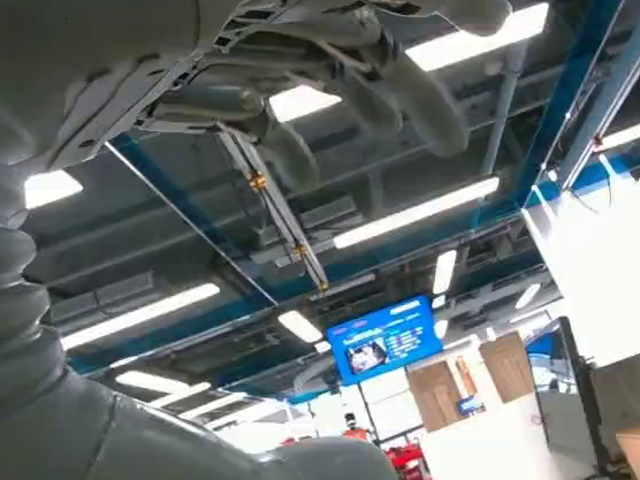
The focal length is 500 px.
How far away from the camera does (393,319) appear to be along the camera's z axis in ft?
17.51

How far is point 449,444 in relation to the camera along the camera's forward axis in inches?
49.91

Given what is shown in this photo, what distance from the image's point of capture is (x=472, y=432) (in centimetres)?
126.8

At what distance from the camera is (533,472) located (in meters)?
1.20
